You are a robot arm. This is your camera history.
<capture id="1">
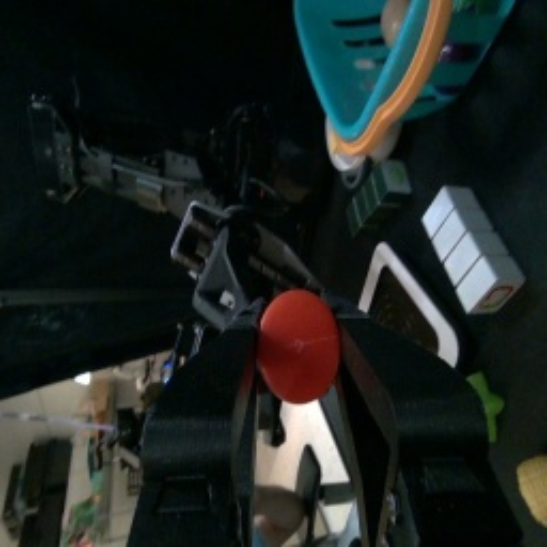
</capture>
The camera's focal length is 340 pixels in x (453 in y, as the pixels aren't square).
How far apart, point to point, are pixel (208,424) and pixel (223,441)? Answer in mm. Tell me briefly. Straight line: 4mm.
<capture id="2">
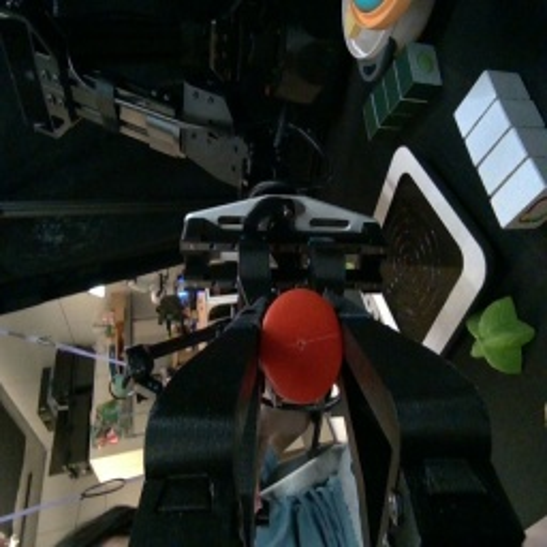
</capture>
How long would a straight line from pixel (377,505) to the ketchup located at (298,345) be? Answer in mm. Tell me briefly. It comes to 43mm.
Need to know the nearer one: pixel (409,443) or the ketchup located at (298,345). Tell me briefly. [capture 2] That's pixel (409,443).
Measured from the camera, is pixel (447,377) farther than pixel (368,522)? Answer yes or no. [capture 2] no
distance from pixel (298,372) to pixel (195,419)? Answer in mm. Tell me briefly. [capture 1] My estimate is 47mm.
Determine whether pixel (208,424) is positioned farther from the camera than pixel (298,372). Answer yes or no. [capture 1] no
